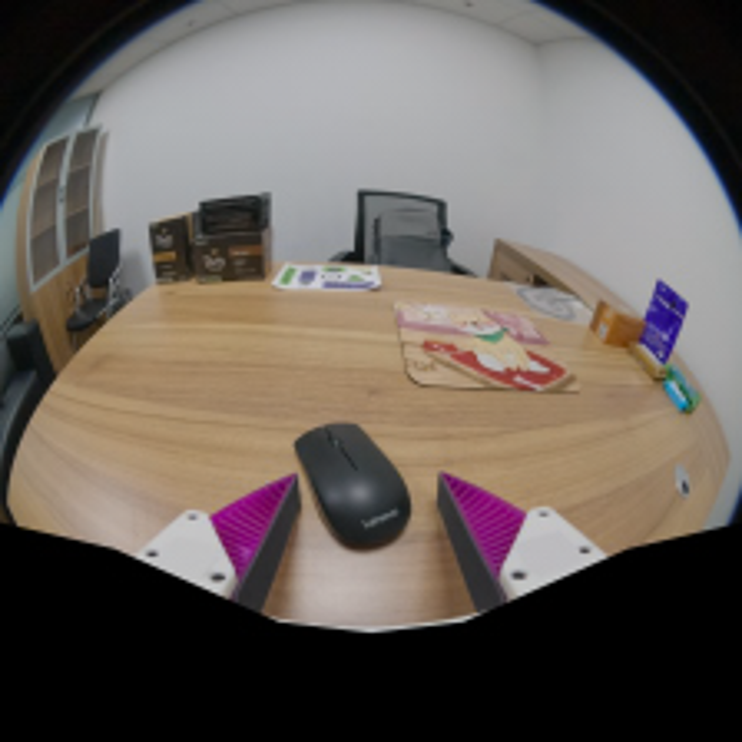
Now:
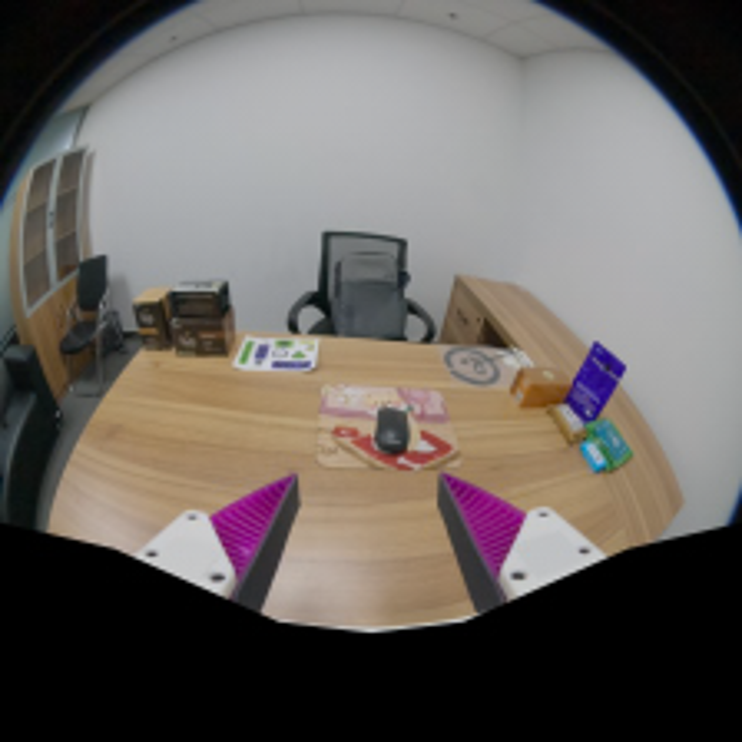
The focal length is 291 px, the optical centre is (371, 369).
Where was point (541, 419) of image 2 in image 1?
[625, 356]
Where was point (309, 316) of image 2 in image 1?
hidden
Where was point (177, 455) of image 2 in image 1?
[186, 380]
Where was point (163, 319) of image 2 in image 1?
[185, 241]
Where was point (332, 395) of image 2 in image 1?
[409, 312]
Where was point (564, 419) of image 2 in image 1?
[647, 355]
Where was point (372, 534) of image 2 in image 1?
[516, 476]
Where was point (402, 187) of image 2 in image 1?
[434, 154]
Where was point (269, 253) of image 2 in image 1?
[296, 220]
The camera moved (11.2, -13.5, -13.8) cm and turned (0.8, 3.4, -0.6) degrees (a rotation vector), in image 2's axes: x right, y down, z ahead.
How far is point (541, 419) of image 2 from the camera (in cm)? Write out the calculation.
Match in image 1: (625, 356)
Lens distortion: too large to triangulate
Estimated depth ≈ 60.4 cm
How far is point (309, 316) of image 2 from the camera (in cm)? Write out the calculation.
Match in image 1: hidden, so can't triangulate
Estimated depth ≈ 190.8 cm
